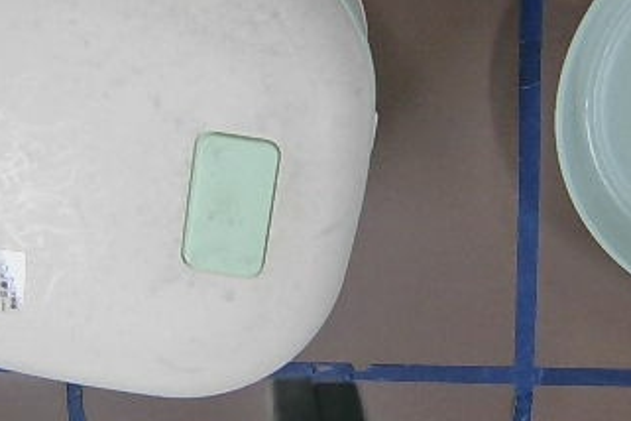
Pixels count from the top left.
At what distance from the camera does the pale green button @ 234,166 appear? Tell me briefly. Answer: The estimated depth of the pale green button @ 234,166 from the camera is 27.5 cm.
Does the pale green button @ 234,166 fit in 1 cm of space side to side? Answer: No
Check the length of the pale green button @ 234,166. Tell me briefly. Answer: The span of the pale green button @ 234,166 along its longest direction is 4.5 cm.
